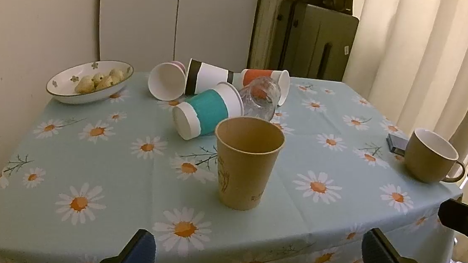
> To keep the tan mug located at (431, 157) from colliding with the kraft paper cup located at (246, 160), which sideways direction in the image should it not be moved, right or left?
(A) left
(B) right
(A)
> Which side of the kraft paper cup is the inner side, facing the tan mug, in the image, left or right?
(A) right
(B) left
(A)
> Imagine walking toward the camera from a point far beyond both objects along its line of sight. Which would you reach first, the kraft paper cup or the tan mug?
(A) the tan mug
(B) the kraft paper cup
(A)
> Suppose a radar at the camera lens pinged once. Would the echo off the kraft paper cup arrive after the echo off the tan mug?
(A) yes
(B) no
(B)
